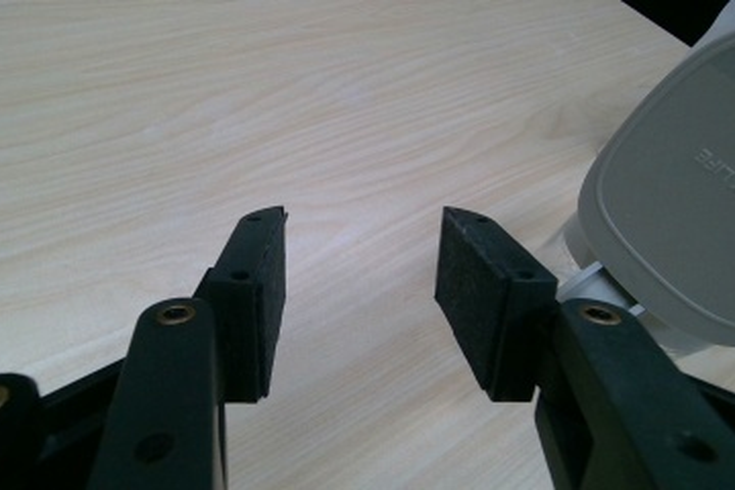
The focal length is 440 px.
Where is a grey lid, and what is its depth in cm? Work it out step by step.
Pixel: (672, 199)
Edge pixels: (672, 72), (672, 325)
Span in the image = 325 − 72 = 253 px
True span ≈ 7.8 cm
Depth = focal length × true span / span in the image = 440 × 7.8 / 253 = 13.6 cm
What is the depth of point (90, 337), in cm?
20.5
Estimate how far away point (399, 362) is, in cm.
22.4
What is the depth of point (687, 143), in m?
0.122
